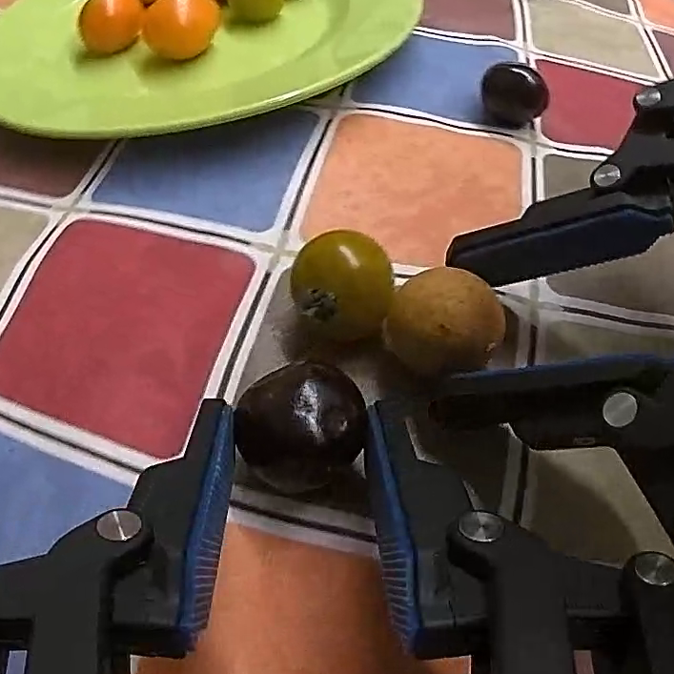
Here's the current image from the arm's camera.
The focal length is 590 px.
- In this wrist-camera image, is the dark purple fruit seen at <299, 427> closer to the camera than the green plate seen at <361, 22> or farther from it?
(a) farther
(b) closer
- b
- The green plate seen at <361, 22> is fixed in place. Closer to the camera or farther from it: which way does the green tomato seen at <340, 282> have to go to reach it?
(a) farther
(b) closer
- a
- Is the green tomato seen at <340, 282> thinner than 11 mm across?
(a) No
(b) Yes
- a
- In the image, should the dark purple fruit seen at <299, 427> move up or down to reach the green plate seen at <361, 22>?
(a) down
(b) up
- b
